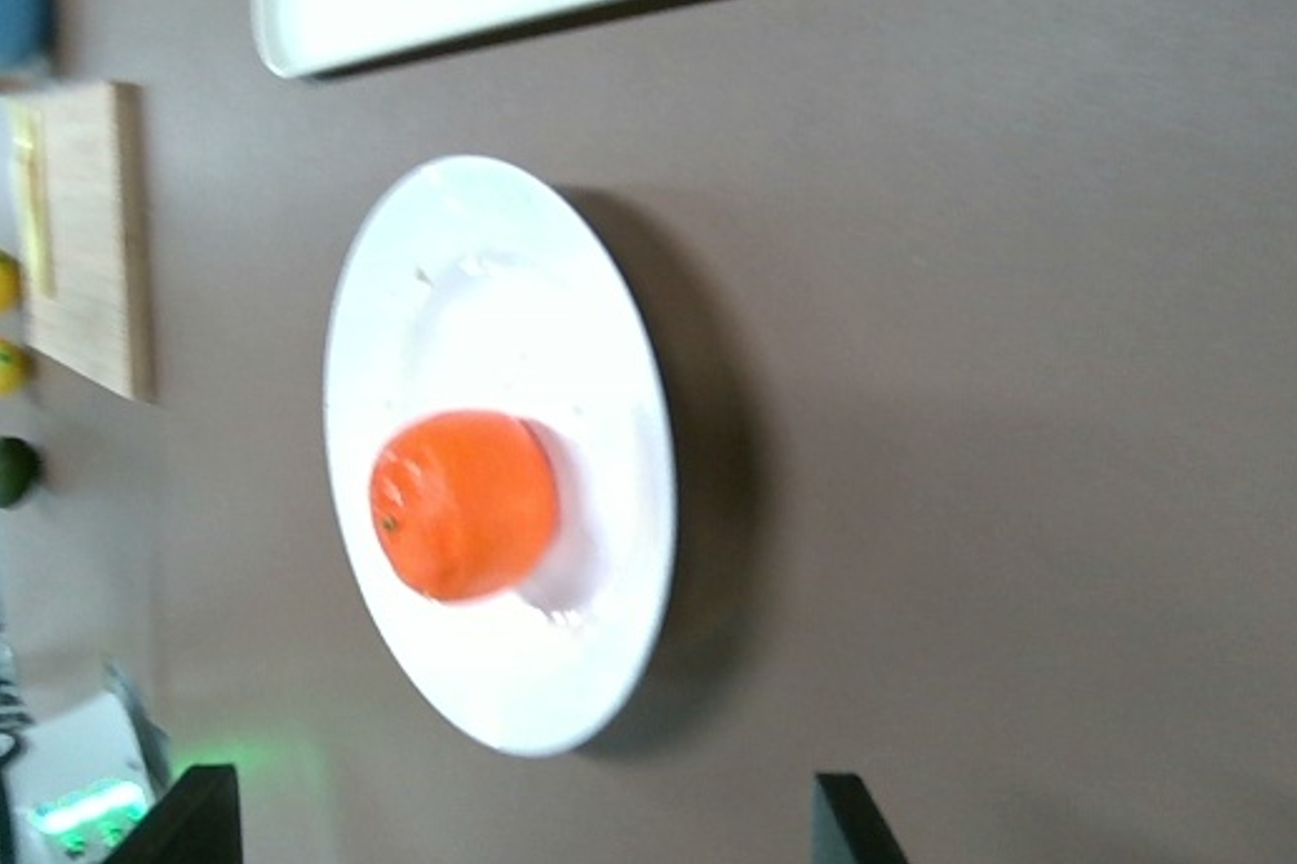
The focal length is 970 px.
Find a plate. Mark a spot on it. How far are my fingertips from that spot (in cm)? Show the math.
Where the fingertips would meet: at (533, 792), depth ~ 16.4 cm
Plate: at (542, 286), depth ~ 36.5 cm
Ahead = object depth - fingertip depth = 36.5 - 16.4 = 20.1 cm
Right of the fingertips ~ -1.0 cm
Down from the fingertips ~ -11.7 cm
Distance = sqrt(ahead**2 + right**2 + down**2) = sqrt(20.1**2 + (-1.0)**2 + (-11.7)**2) = 23.3 cm
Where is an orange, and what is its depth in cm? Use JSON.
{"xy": [461, 502], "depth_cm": 34.9}
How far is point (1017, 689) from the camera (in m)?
0.25
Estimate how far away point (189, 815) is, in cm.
13.1
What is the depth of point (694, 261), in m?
0.32
